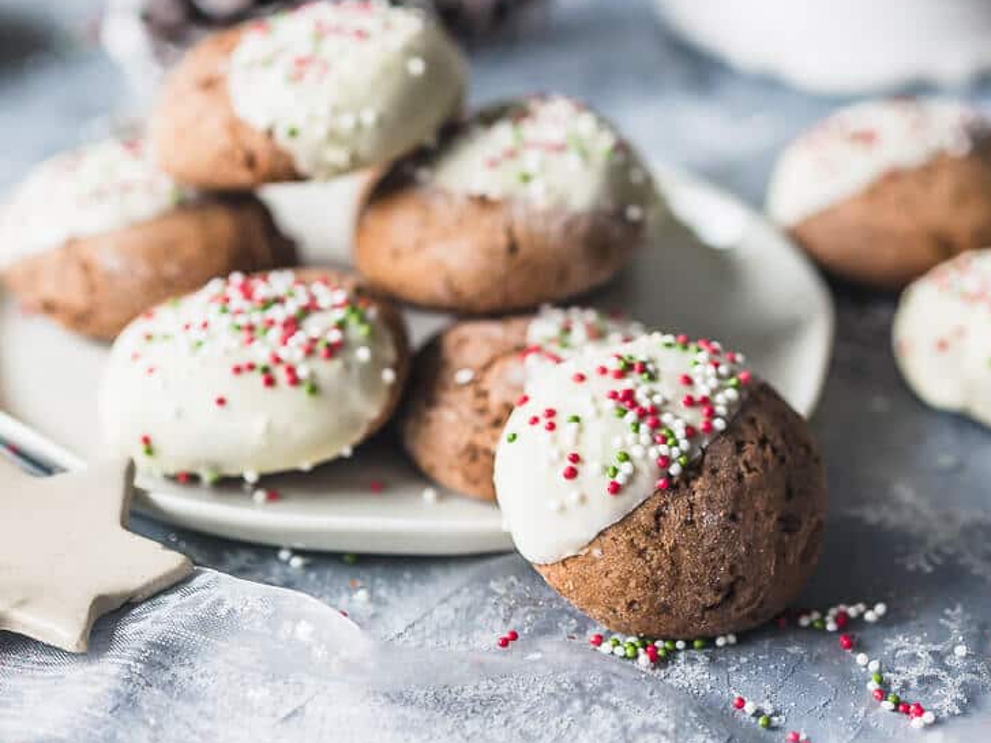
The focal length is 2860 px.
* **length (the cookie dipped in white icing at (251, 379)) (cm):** 5.6
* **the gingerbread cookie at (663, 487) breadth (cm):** 5.2
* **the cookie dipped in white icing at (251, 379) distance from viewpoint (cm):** 51.9
